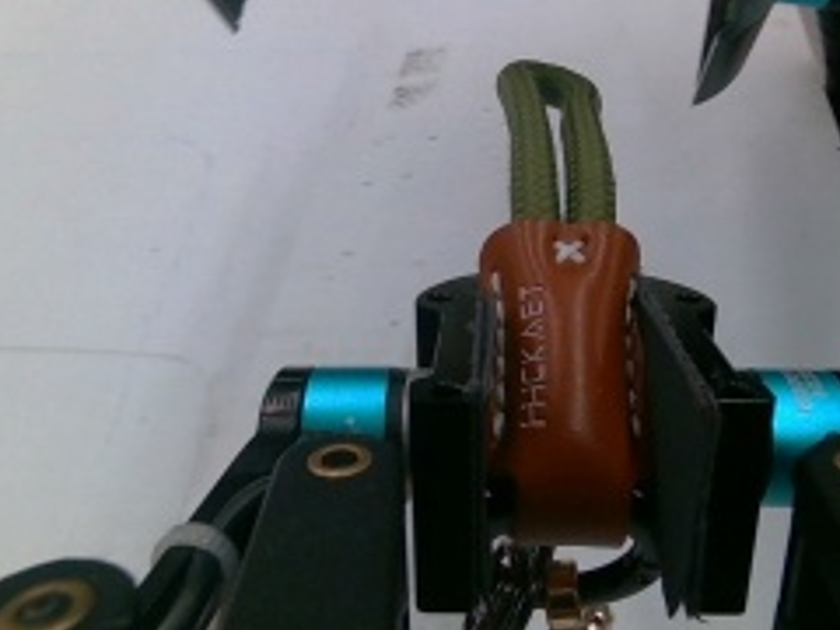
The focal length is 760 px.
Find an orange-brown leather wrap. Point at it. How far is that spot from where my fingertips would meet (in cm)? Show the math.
Where the fingertips would meet: pixel (552, 346), depth ~ 11.2 cm
Orange-brown leather wrap: pixel (558, 274), depth ~ 10.2 cm
Ahead = object depth - fingertip depth = 10.2 - 11.2 = -1.0 cm
Right of the fingertips ~ 0.0 cm
Down from the fingertips ~ -1.0 cm
Straight-line distance = sqrt(ahead**2 + right**2 + down**2) = sqrt((-1.0)**2 + 0.0**2 + (-1.0)**2) = 1.4 cm
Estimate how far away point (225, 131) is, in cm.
38.7
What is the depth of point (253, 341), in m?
0.306
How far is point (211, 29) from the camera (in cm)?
44.5
